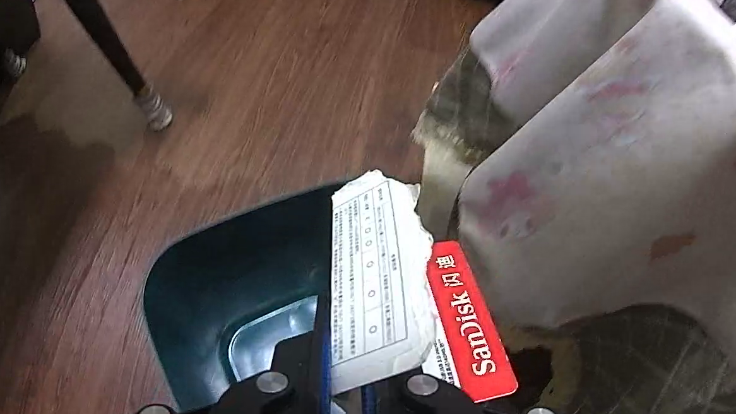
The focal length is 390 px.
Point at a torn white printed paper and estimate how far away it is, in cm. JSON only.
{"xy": [381, 248], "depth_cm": 11.1}
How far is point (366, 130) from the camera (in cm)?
70.8
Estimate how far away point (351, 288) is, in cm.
10.5
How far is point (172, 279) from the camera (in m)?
0.30
